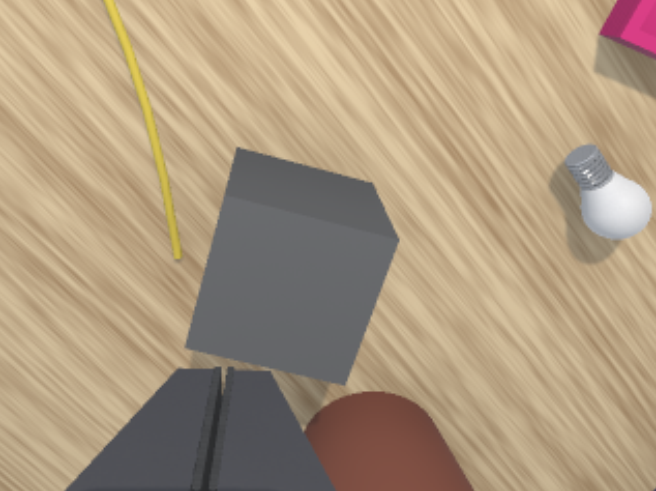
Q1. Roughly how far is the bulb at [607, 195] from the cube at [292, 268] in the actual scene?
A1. about 11.5 centimetres

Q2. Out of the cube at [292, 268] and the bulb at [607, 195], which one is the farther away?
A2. the bulb

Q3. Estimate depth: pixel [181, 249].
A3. about 22.8 centimetres

